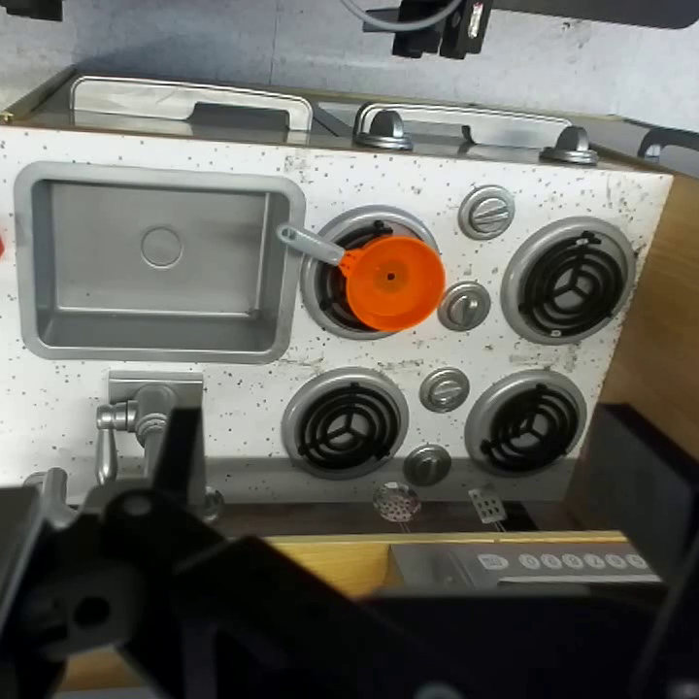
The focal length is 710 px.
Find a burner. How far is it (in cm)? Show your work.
Pixel: (346, 416)
Edges: (282, 423), (406, 423)
Apparent size = 406 - 282 = 124 px
Physical size ~ 12.9 cm
Distance = focal length * physical size / apparent size = 710 * 12.9 / 124 = 73.9 cm
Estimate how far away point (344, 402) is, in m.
0.721
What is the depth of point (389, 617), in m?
0.086
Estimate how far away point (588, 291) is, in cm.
70.2
